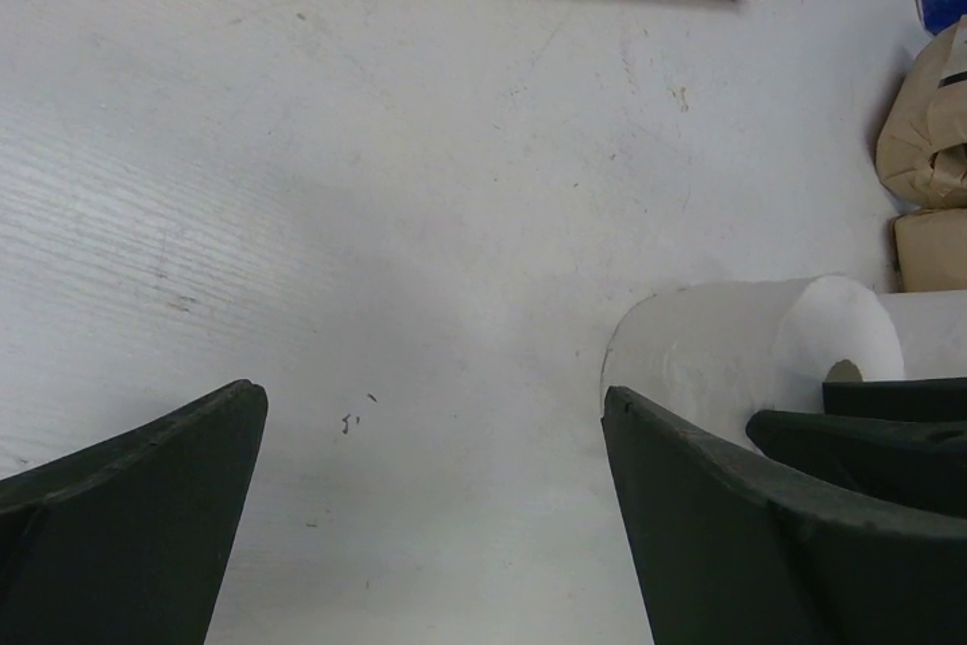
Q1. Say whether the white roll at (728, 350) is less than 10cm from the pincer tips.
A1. No.

